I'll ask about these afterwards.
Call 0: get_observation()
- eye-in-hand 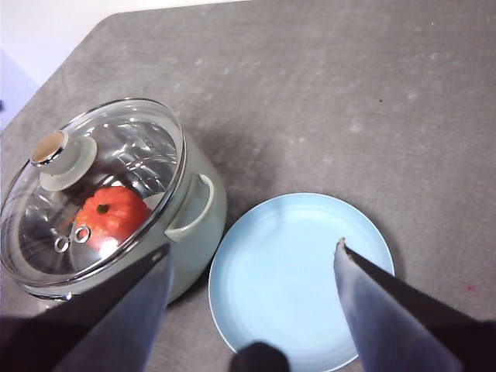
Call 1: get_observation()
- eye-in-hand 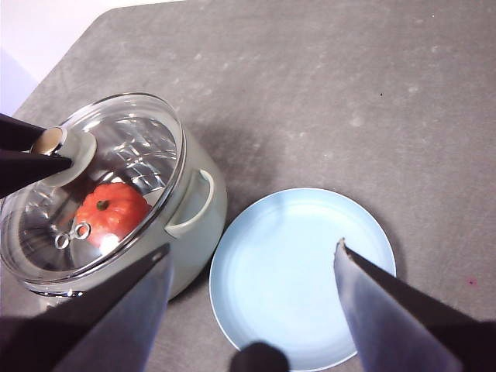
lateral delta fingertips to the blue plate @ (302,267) 2.2 in to the right
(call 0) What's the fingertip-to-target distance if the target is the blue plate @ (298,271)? Roughly 10.9 in
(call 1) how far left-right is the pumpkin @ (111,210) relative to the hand 6.3 in to the left
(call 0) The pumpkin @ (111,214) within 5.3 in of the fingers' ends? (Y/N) N
